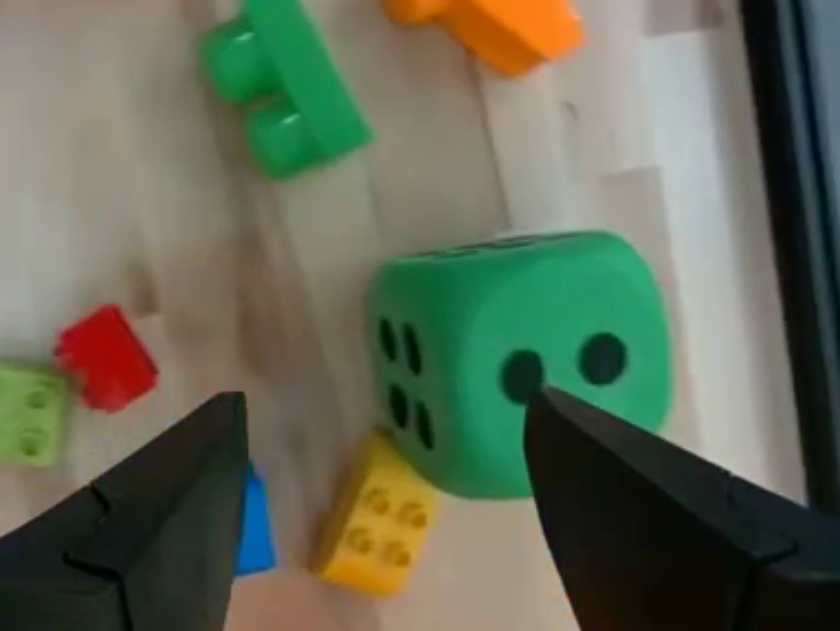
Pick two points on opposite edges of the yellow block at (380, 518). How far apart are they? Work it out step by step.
True span: about 3.8 cm
Edge pixels: (336, 498), (426, 539)
Span in pixels = sqrt((426 - 336)^2 + (539 - 498)^2) = 99 px
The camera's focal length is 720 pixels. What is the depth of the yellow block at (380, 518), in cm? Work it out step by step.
Depth = focal length * true span / span in pixels = 720 * 3.8 / 99 = 27.6 cm
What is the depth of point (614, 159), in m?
0.306
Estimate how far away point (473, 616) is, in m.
0.304
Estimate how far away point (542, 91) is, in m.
0.297
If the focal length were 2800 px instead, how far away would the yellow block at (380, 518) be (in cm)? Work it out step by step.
Depth = focal length * true span / span in pixels = 2800 * 3.8 / 99 = 107.5 cm
